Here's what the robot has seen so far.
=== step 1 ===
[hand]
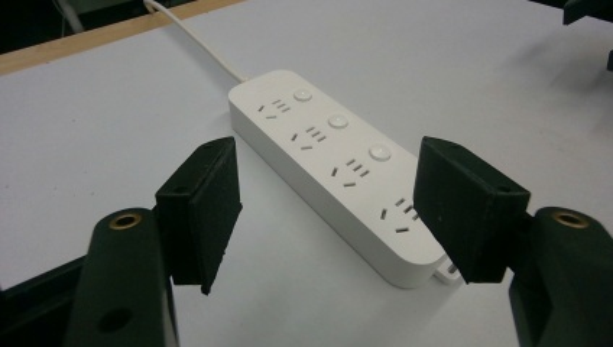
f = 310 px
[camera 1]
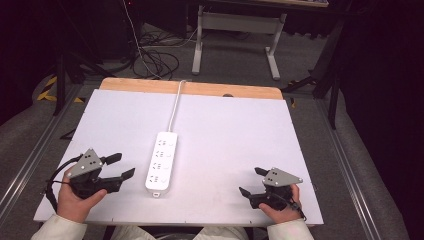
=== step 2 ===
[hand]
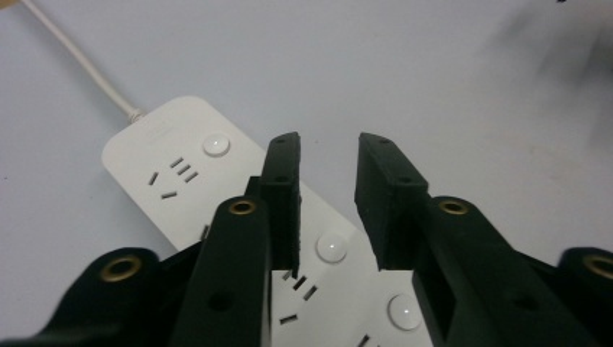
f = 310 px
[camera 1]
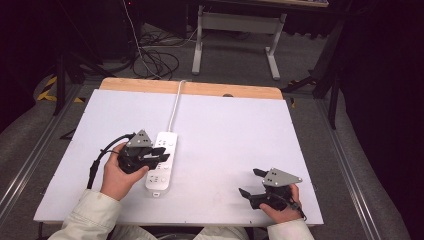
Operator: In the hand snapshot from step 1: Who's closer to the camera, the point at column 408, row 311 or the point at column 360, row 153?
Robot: the point at column 408, row 311
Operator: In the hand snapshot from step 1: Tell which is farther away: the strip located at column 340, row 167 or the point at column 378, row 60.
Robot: the point at column 378, row 60
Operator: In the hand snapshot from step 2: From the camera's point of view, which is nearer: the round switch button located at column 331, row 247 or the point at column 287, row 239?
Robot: the point at column 287, row 239
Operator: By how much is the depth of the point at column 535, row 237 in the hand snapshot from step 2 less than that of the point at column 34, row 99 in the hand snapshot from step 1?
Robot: 4.2in
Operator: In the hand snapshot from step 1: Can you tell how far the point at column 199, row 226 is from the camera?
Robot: 3.0in
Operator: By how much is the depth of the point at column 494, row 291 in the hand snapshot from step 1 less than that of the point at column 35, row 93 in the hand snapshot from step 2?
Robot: 1.6in
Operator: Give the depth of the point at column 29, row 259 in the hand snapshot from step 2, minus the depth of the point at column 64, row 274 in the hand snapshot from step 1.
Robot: 4.1in
